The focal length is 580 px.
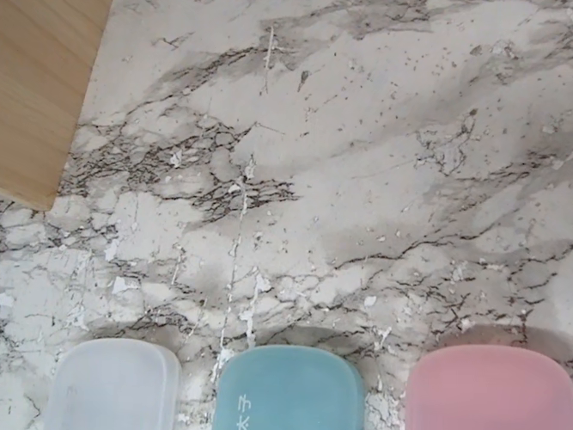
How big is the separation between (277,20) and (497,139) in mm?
166

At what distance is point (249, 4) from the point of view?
393 millimetres

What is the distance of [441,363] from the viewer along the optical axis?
10.33 inches

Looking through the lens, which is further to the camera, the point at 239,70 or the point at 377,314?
the point at 239,70

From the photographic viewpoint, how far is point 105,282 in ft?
1.218

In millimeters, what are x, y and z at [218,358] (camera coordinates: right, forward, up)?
(-35, 327, -73)

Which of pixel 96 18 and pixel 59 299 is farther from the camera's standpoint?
pixel 96 18

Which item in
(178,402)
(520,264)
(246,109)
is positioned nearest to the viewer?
(520,264)

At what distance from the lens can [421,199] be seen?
1.002 ft

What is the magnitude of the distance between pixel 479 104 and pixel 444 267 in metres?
0.087

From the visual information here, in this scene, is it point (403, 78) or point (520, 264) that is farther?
point (403, 78)

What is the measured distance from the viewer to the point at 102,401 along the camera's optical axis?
0.326 meters

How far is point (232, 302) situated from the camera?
0.333 m

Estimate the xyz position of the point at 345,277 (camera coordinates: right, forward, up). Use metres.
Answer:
(0.034, 0.310, -0.030)

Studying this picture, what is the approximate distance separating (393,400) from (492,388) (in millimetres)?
52

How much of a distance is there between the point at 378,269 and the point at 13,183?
23.7cm

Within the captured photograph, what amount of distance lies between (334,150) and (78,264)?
0.179m

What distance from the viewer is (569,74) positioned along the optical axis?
29.2 centimetres

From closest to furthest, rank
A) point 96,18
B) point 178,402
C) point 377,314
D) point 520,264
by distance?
point 520,264 < point 377,314 < point 178,402 < point 96,18

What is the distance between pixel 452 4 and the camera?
33.2cm

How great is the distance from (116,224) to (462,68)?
0.232m

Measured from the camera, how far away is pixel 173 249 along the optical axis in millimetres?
359

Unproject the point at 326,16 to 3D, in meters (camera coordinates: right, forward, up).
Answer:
(0.027, 0.365, 0.119)
